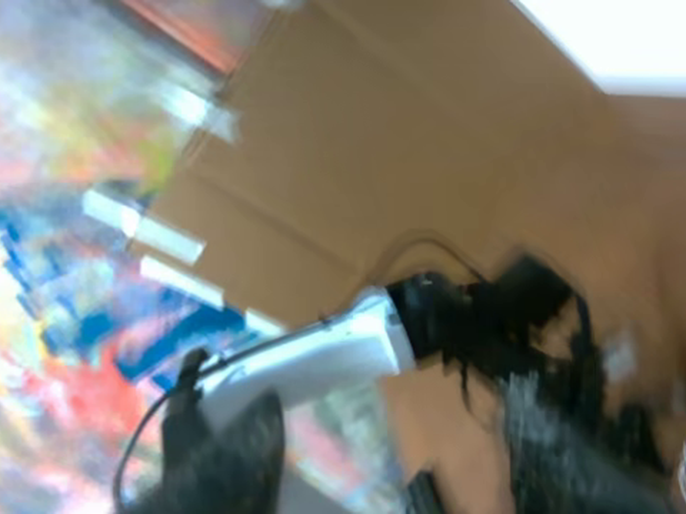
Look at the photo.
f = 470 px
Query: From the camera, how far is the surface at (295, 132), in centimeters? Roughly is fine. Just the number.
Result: 88
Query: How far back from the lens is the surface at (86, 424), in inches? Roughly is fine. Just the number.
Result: 44
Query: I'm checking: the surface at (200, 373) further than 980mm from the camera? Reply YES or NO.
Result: NO
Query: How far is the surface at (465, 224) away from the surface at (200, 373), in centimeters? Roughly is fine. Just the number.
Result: 72
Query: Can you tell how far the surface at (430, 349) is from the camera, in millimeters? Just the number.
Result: 379
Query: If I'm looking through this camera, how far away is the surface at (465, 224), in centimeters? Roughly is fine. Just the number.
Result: 98
